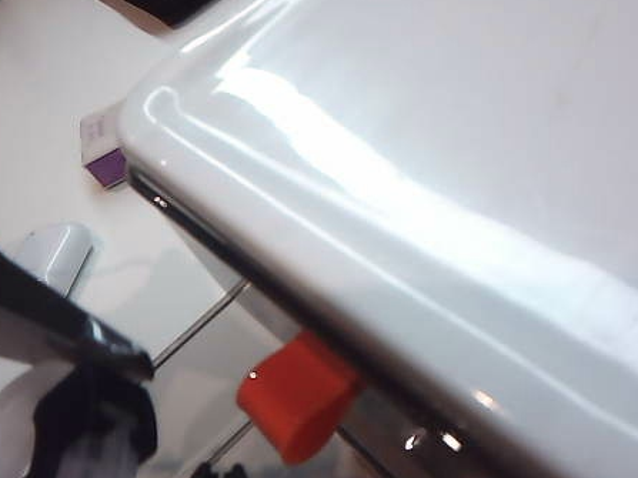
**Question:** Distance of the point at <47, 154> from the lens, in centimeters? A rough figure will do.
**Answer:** Maybe 48 centimeters.

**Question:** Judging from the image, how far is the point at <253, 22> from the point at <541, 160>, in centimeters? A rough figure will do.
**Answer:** About 8 centimeters.

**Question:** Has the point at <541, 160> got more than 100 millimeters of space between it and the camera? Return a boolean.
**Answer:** False

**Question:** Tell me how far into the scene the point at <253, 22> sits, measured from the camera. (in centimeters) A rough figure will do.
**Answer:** Depth: 14 centimeters.

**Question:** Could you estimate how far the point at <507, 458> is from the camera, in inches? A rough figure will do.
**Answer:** Close to 3 inches.

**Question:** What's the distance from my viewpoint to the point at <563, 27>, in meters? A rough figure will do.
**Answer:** I'd estimate 0.10 meters.

